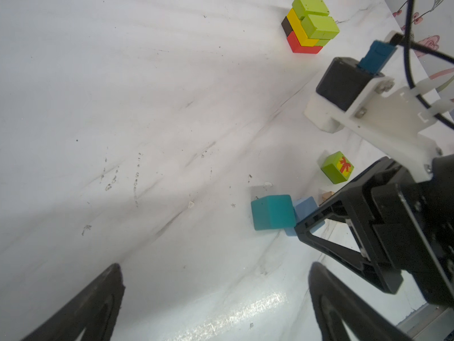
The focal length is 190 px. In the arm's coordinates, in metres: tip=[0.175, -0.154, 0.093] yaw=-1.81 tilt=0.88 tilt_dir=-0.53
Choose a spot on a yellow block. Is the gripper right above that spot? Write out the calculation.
Yellow block: at (305, 41)
Where the gripper would land: (182, 262)
Error right in the image ≈ 0.179 m
Error up in the image ≈ 0.298 m
Image right, in the arm's axes = (cos(yaw), sin(yaw)) = (cos(-1.81), sin(-1.81)) = (-0.237, -0.972)
Image up, in the arm's axes = (-sin(yaw), cos(yaw)) = (0.972, -0.237)
Move = error right · image right + error up · image up = 0.179 · (-0.237, -0.972) + 0.298 · (0.972, -0.237) = (0.247, -0.245) m
Target = tip + move = (0.175, -0.154) + (0.247, -0.245) = (0.422, -0.399) m
Length of the move = √(0.247² + (-0.245)²) = 0.348 m
Lined up (within 0.02 m)? 0.348 ≥ 0.02, so no
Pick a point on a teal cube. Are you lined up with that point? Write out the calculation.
Teal cube: at (273, 212)
Where the gripper would land: (182, 262)
Error right in the image ≈ 0.079 m
Error up in the image ≈ 0.040 m
Image right, in the arm's axes = (cos(yaw), sin(yaw)) = (cos(-1.81), sin(-1.81)) = (-0.237, -0.972)
Image up, in the arm's axes = (-sin(yaw), cos(yaw)) = (0.972, -0.237)
Move = error right · image right + error up · image up = 0.079 · (-0.237, -0.972) + 0.040 · (0.972, -0.237) = (0.020, -0.086) m
Target = tip + move = (0.175, -0.154) + (0.020, -0.086) = (0.195, -0.240) m
Length of the move = √(0.020² + (-0.086)²) = 0.088 m
Lined up (within 0.02 m)? 0.088 ≥ 0.02, so no
